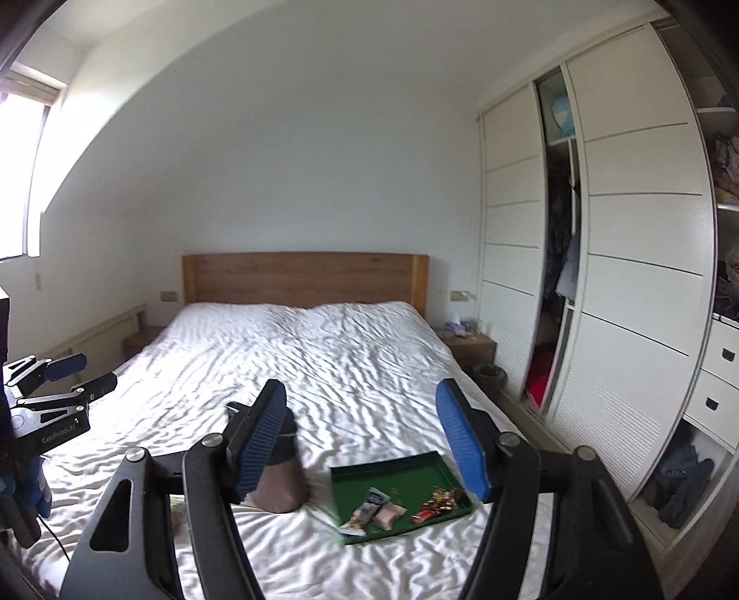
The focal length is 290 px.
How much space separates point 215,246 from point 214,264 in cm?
14.3

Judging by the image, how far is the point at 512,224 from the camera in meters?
1.680

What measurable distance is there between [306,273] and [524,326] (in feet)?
4.935

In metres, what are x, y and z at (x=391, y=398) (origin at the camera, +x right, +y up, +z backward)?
(0.112, -0.327, -1.008)

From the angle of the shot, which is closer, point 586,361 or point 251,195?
point 586,361

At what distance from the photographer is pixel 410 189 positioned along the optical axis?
196.5 cm

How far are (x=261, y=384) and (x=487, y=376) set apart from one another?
4.717 feet

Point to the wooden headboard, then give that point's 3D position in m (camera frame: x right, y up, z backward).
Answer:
(305,276), at (-0.391, 0.228, -1.945)

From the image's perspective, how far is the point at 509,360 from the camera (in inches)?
69.08

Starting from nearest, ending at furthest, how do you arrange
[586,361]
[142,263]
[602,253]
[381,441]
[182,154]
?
[381,441], [602,253], [586,361], [182,154], [142,263]

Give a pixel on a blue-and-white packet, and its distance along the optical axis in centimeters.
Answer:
(365, 507), 51.2 centimeters

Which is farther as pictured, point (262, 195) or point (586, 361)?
point (262, 195)

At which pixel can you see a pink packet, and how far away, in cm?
(389, 515), 49.6 cm

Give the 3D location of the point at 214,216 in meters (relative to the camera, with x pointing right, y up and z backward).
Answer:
(-1.085, 0.681, -1.820)

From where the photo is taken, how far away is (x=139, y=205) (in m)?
1.665

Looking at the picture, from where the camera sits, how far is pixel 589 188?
0.976 meters

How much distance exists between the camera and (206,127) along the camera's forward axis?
161.8 cm

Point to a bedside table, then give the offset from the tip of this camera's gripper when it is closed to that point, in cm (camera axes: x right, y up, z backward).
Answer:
[467,346], offset (74.5, -22.9, -176.3)

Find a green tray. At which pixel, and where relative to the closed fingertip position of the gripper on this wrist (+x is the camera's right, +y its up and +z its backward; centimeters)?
(406,465), offset (11.8, -38.0, -53.8)

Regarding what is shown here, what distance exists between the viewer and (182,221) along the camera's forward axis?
1784 millimetres

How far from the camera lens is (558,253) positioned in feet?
4.333

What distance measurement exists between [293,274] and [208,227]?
2.486 feet
